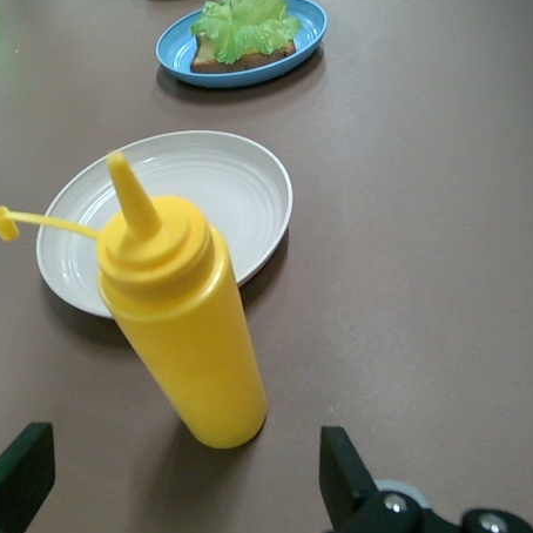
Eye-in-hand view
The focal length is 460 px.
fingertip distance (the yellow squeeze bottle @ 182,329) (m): 0.04
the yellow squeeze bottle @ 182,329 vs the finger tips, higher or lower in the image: higher
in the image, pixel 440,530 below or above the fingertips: below
